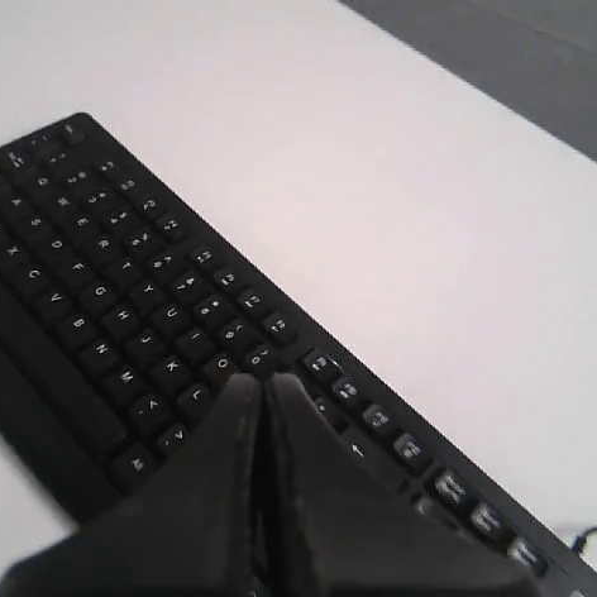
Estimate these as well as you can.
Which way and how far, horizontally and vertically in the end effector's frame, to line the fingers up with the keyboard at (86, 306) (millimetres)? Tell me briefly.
Go 83 millimetres to the left and 49 millimetres down.

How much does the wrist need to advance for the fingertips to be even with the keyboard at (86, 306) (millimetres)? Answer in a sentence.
In the pointing direction, the distance still to close between the jaws and the keyboard is 187 millimetres.

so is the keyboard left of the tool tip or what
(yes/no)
yes

